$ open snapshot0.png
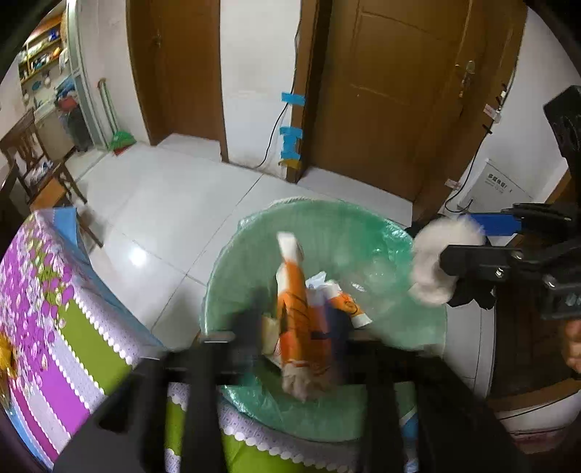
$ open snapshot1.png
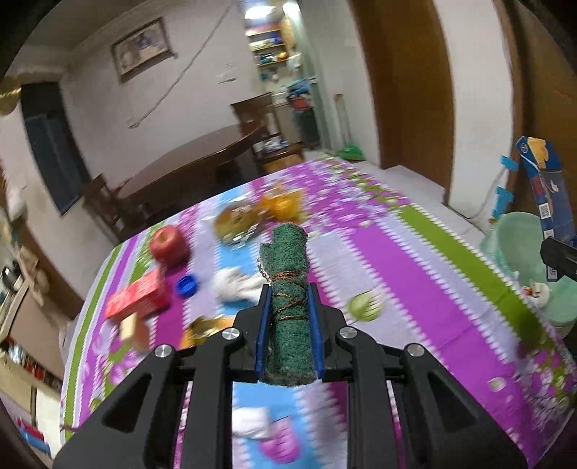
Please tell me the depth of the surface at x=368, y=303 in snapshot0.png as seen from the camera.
0.301 metres, roughly.
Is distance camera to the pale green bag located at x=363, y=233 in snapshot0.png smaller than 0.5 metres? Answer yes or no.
Yes.
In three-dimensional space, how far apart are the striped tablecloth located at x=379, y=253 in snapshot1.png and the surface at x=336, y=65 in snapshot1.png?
2.516 metres
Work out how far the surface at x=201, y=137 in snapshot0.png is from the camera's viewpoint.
Roughly 1.668 metres from the viewpoint.
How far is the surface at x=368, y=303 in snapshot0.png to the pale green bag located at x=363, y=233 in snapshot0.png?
About 0.104 metres apart.
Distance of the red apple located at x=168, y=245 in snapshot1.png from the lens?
Roughly 0.351 metres from the viewpoint.
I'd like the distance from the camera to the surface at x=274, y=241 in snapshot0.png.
I'd say 0.270 metres.
